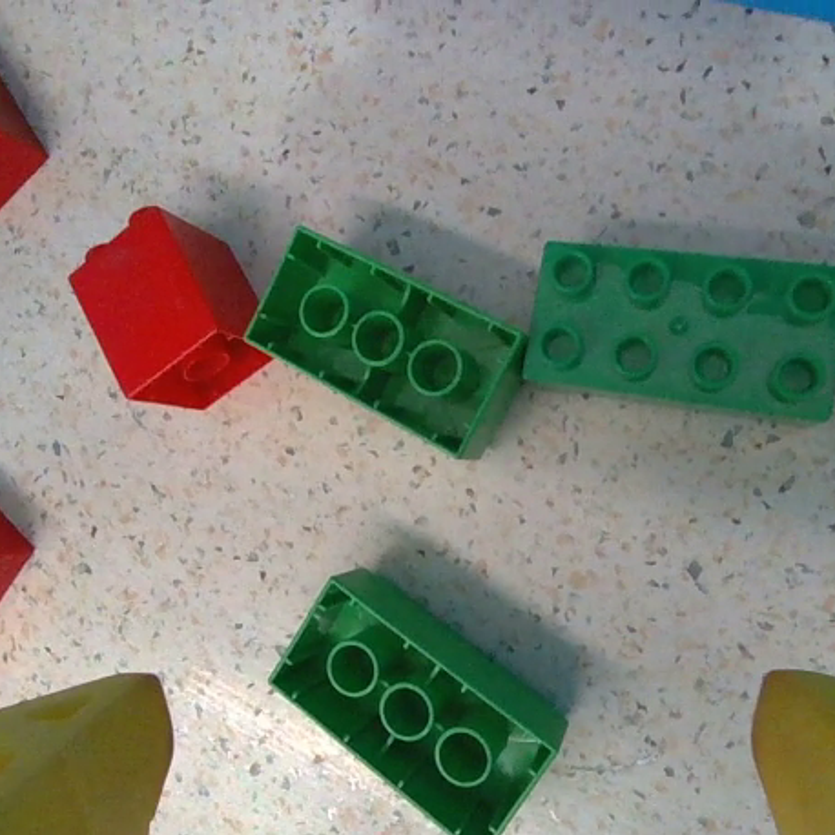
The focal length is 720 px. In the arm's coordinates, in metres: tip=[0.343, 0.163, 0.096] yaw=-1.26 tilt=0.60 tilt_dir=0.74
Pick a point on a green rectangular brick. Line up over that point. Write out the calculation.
Green rectangular brick: pixel (420, 710)
Spot straight below the gripper: (554, 613)
Gap right in the picture ≈ -0.030 m
Gap up in the picture ≈ -0.022 m
Picture right, in the arm's axes = (cos(yaw), sin(yaw)) = (cos(-1.26), sin(-1.26)) = (0.306, -0.952)
Picture up, in the arm's axes = (-sin(yaw), cos(yaw)) = (0.952, 0.306)
Move = gap right × picture right + gap up × picture up = -0.030 × (0.306, -0.952) + (-0.022) × (0.952, 0.306) = (-0.030, 0.022) m
Goal = tip + move = (0.343, 0.163) + (-0.030, 0.022) = (0.313, 0.185) m
Length of the move = √((-0.030)² + 0.022²) = 0.037 m
Already lined up (within 0.02 m)? 0.037 ≥ 0.02, so no
